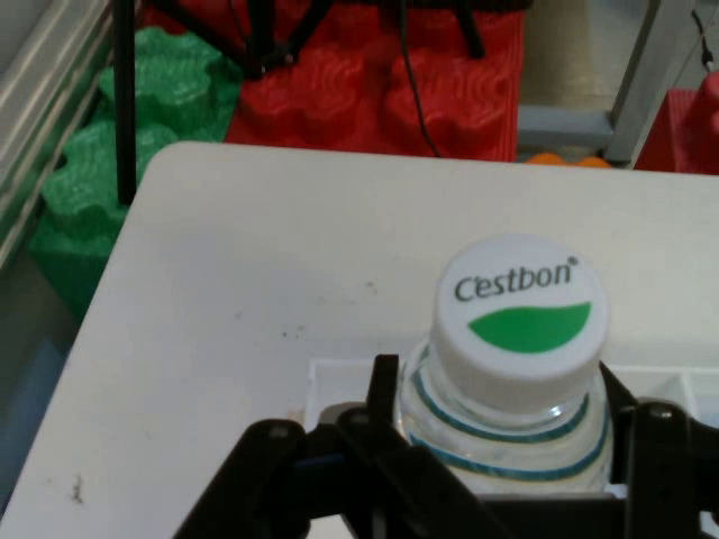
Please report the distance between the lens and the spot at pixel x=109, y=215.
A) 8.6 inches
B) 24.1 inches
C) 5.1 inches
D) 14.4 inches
B) 24.1 inches

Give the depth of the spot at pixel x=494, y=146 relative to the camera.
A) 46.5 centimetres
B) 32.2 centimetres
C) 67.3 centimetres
C) 67.3 centimetres

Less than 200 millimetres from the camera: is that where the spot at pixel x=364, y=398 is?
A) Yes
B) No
B) No

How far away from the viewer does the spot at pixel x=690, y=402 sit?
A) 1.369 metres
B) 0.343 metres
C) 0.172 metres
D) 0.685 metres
B) 0.343 metres

